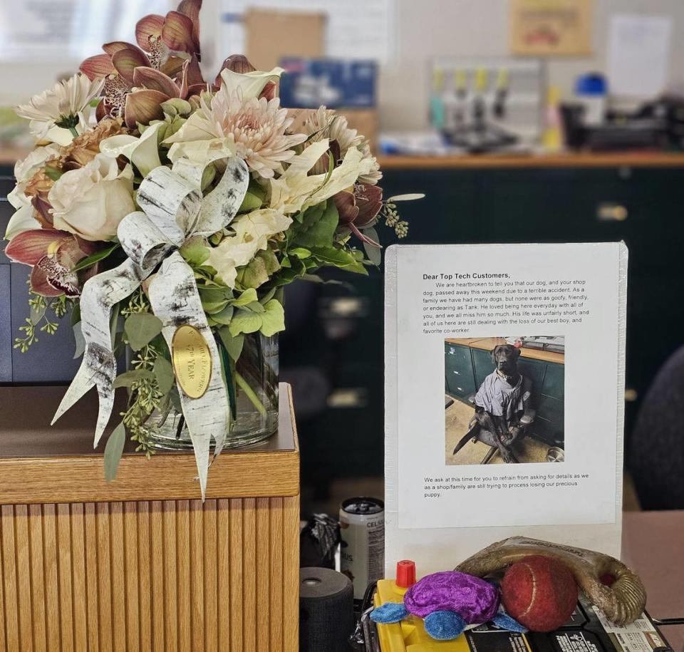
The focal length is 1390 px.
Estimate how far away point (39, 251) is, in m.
1.251
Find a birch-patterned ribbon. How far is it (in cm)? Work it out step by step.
Location: (166, 291)
Edges: (183, 159), (203, 496)
Span in pixels = √((203 − 183)² + (496 − 159)²) = 338 px
True span ≈ 29.5 cm
Depth = focal length × true span ÷ span in pixels = 1390 × 29.5 ÷ 338 = 121.3 cm
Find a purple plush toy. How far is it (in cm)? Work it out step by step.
Location: (449, 605)
Edges: (373, 609), (526, 629)
Span in pixels = √((526 − 373)² + (629 − 609)²) = 154 px
True span ≈ 14.4 cm
Depth = focal length × true span ÷ span in pixels = 1390 × 14.4 ÷ 154 = 130.0 cm
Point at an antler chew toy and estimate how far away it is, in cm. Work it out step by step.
Location: (580, 565)
Edges: (477, 552), (645, 596)
Span in pixels = √((645 − 477)² + (596 − 552)²) = 174 px
True span ≈ 16.8 cm
Depth = focal length × true span ÷ span in pixels = 1390 × 16.8 ÷ 174 = 134.2 cm
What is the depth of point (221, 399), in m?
1.237
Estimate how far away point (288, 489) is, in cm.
129.1
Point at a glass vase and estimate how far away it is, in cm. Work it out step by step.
Location: (246, 401)
Edges: (159, 448), (277, 370)
Span in pixels = √((277 − 159)² + (448 − 370)²) = 141 px
True span ≈ 13.3 cm
Depth = focal length × true span ÷ span in pixels = 1390 × 13.3 ÷ 141 = 131.1 cm
